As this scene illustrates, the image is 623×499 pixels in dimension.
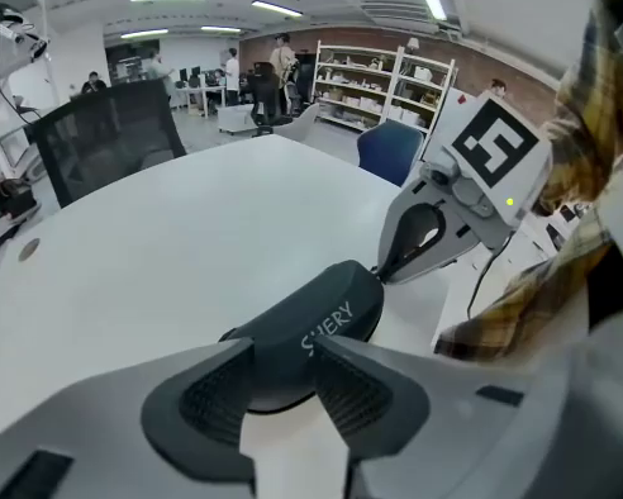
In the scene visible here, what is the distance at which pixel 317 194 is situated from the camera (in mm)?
357

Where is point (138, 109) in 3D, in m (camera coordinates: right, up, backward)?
(-0.574, 0.486, -0.401)

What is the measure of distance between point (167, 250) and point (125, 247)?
70 millimetres

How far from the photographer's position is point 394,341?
18.8 cm

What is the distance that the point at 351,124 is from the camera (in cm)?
386.5

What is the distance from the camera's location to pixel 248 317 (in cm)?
17.7

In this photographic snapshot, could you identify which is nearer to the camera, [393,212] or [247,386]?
[247,386]

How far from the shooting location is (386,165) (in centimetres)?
111.4

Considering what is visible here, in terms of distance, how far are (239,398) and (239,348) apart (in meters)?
0.02

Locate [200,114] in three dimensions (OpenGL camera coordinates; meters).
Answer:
(-2.679, 3.418, -3.676)

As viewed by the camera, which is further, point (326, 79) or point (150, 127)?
point (326, 79)

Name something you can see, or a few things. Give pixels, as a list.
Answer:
- black office chair (109, 137)
- case (312, 326)

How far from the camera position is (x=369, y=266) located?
0.844 feet

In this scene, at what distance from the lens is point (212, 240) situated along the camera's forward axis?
0.768ft

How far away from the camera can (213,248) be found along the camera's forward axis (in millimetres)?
225

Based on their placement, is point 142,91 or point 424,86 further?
point 424,86

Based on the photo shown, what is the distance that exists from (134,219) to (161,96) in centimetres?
60.2

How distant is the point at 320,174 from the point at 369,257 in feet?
0.80
